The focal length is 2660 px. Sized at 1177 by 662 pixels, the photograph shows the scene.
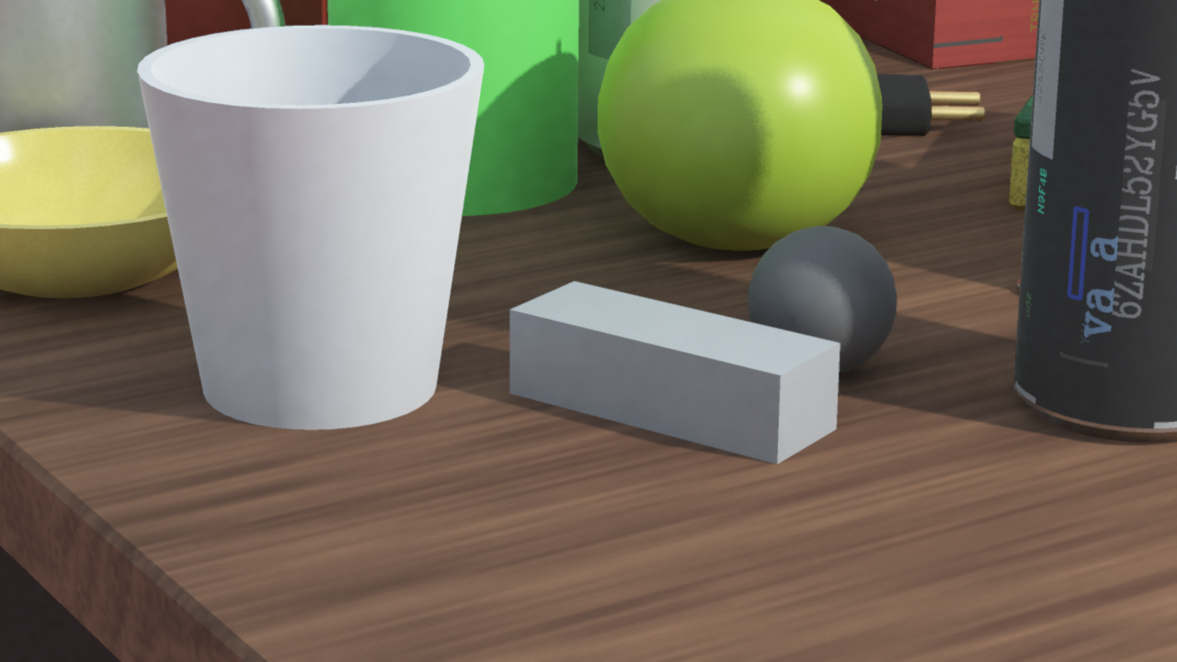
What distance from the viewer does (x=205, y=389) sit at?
61.5 cm

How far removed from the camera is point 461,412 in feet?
2.009

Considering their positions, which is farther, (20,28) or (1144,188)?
(20,28)

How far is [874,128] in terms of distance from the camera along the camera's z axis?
71.0 cm

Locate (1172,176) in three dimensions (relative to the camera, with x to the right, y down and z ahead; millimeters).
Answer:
(126, -33, 573)

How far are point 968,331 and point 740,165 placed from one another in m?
0.074

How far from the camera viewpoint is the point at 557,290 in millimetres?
631

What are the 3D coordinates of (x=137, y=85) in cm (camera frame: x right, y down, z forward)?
(-12.9, -7.0, 76.1)

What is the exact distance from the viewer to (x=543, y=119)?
75.9 cm

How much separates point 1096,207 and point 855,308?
0.065 m

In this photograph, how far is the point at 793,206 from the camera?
0.700 m

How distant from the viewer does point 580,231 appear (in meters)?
0.744

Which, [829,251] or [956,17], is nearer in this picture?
[829,251]

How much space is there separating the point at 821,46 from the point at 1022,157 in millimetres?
92

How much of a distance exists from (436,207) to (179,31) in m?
0.272

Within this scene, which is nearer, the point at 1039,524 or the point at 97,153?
the point at 1039,524

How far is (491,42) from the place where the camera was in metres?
0.742
